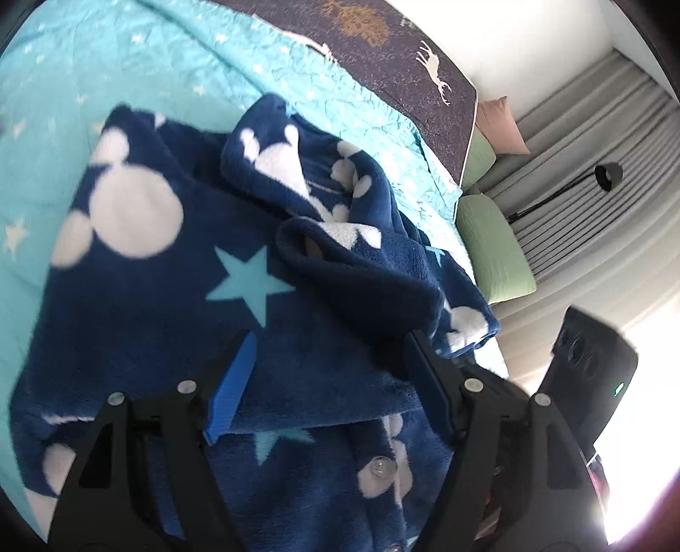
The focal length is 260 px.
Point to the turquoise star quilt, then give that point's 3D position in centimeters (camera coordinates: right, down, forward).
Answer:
(298, 81), at (-6.6, -38.3, 43.0)

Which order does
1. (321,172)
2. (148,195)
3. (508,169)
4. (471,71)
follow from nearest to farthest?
(148,195)
(321,172)
(471,71)
(508,169)

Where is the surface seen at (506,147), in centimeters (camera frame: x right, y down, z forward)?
(90.7, -62.7, 101.5)

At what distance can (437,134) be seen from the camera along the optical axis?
0.808 metres

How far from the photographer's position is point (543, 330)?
870 mm

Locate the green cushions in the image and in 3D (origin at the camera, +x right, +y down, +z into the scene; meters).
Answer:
(493, 246), at (0.684, -0.093, 0.942)

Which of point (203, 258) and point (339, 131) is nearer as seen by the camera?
point (203, 258)

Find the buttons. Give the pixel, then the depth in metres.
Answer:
[378,467], 0.129 metres

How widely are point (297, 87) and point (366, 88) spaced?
24.2 cm

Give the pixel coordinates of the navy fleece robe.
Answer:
(140, 297)

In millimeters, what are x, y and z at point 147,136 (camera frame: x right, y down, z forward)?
(-119, -86, 122)

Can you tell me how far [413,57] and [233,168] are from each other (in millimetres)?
941

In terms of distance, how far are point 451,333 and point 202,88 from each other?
1.587ft

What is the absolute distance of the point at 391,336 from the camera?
0.149m

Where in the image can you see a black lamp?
(608,176)

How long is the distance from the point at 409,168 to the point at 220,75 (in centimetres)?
57.4

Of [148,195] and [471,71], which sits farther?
[471,71]

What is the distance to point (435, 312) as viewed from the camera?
137mm

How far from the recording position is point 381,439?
141mm

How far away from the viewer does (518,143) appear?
0.958 m

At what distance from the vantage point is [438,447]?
0.179 meters

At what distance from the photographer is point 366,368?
0.147 meters
